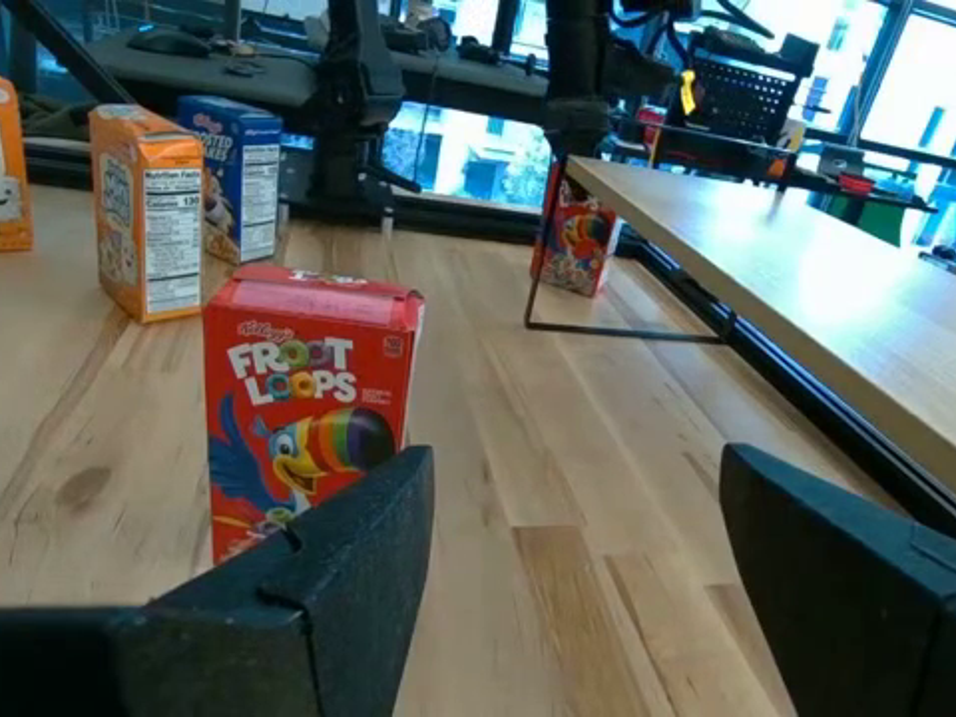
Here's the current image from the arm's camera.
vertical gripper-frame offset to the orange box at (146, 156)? up 3.4cm
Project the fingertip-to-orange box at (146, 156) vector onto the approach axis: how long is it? approx. 30.4cm
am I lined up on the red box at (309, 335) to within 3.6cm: no
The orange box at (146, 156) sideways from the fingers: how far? left 23.7cm
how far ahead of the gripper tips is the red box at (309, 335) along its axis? approx. 12.0cm
